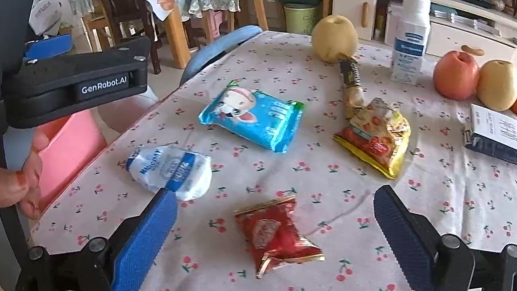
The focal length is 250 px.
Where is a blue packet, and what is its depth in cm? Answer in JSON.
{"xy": [267, 121], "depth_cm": 27.4}
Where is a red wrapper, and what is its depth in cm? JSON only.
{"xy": [272, 235], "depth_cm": 16.3}
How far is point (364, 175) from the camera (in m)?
0.235
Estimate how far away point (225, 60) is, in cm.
44.8
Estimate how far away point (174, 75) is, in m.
1.401
